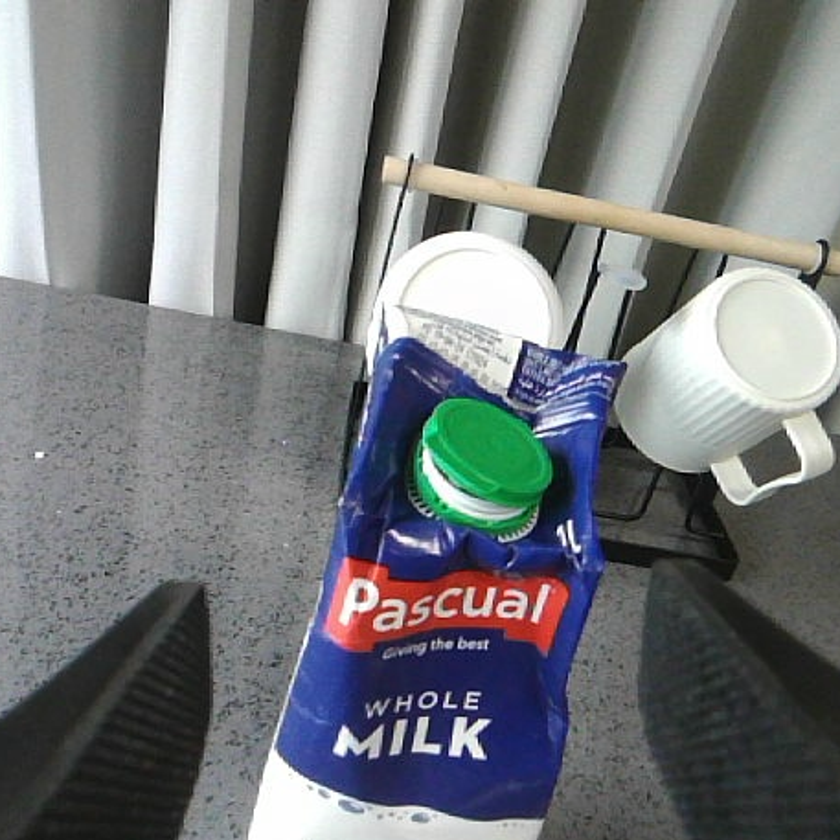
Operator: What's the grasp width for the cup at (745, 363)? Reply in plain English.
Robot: The estimated width of the cup at (745, 363) is 114mm.
